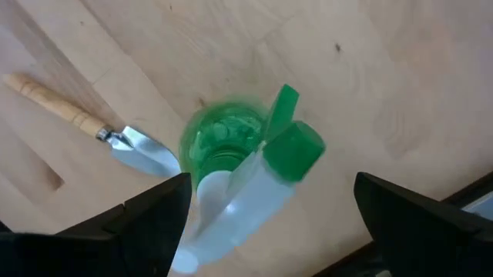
vertical offset, wrist-cam image, gripper line to the wooden handle seen at [21, 84]
[centimeters]
=> up by 2.4 cm
Q: lateral offset of the wooden handle seen at [21, 84] from the end effector's fingertips. [centimeters]
=> left by 22.3 cm
how much further does the gripper need to advance to be level with the wooden handle seen at [21, 84]
[centimeters]
=> 13.8 cm
